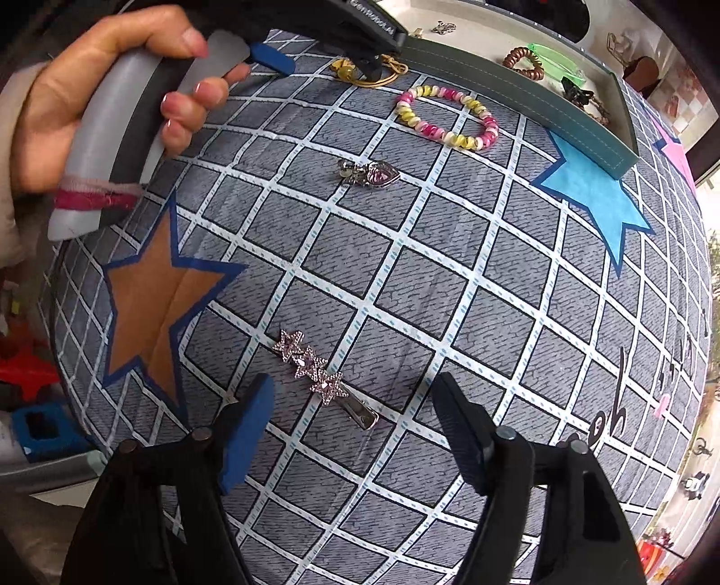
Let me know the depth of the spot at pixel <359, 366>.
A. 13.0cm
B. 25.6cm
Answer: A
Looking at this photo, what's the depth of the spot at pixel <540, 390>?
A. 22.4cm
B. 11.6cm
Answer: B
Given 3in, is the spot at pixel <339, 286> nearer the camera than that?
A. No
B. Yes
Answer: A
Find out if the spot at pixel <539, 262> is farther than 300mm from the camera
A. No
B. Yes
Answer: A
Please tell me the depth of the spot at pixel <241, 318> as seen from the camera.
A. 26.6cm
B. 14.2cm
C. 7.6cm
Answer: B
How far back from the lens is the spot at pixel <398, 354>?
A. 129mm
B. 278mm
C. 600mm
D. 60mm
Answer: A
